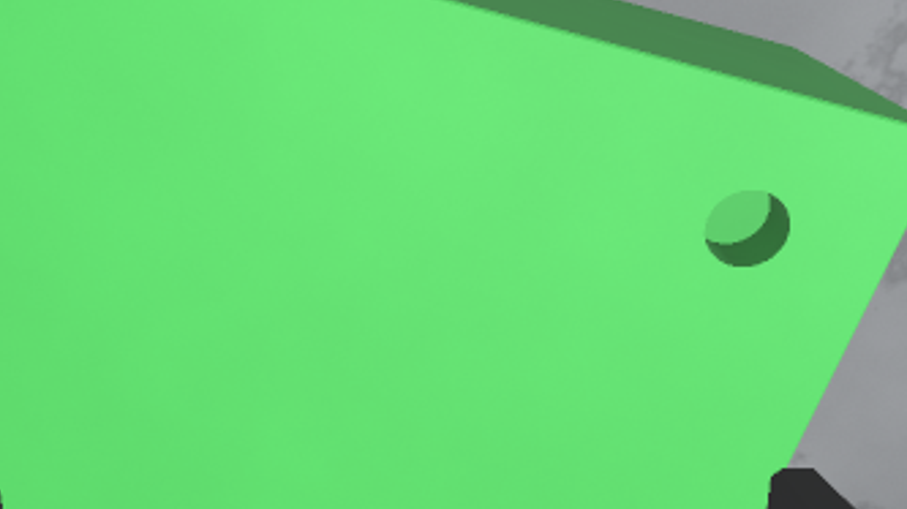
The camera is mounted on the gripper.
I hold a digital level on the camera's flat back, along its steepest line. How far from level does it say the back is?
23°.
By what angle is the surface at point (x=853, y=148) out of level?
0°.
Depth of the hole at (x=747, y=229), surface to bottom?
11mm.
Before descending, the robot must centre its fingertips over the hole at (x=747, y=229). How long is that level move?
64mm.
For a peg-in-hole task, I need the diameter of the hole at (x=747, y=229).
15mm.
